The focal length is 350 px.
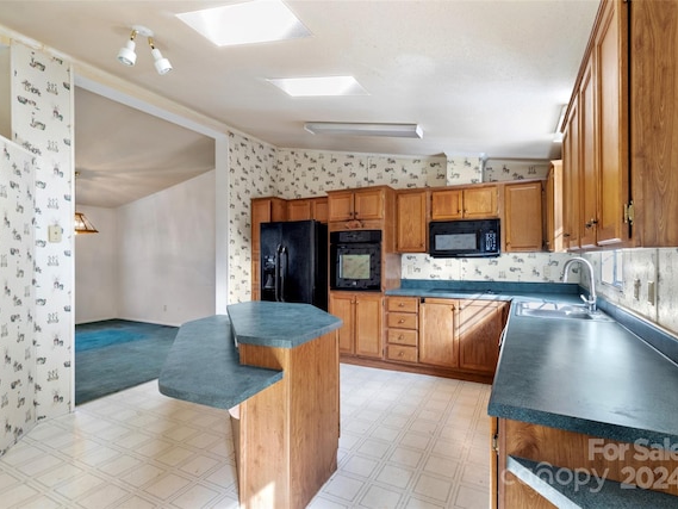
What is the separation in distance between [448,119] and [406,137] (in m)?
0.67

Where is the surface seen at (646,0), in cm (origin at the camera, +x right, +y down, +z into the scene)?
(82, -68, 94)

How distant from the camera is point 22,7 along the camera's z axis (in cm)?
213

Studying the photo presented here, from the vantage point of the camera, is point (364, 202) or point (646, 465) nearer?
point (646, 465)

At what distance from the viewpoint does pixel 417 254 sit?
4.47 metres

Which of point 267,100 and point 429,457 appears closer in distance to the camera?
point 429,457

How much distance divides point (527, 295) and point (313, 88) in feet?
9.81

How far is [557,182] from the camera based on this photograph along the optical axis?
9.57ft

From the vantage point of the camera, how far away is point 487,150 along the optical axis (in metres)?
3.85

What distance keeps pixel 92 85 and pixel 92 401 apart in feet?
9.03

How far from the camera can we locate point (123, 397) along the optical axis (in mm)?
3099

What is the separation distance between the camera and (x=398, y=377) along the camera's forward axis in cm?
375

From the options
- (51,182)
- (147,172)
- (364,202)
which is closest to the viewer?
(51,182)

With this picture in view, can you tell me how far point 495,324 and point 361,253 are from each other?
161cm

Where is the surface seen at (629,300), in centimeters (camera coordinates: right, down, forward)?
(167, 27, 203)

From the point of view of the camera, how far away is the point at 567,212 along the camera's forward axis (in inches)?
80.9

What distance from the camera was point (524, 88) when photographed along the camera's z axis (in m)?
2.36

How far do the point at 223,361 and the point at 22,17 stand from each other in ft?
8.70

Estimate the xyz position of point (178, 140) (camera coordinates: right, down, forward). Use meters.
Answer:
(-2.12, -1.50, 4.48)

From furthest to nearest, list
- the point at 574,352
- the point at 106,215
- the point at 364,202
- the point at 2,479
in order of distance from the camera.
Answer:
the point at 106,215 → the point at 364,202 → the point at 2,479 → the point at 574,352

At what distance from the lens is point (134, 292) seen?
21.9ft

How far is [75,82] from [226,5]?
69.5 inches

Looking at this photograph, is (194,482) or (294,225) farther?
(294,225)
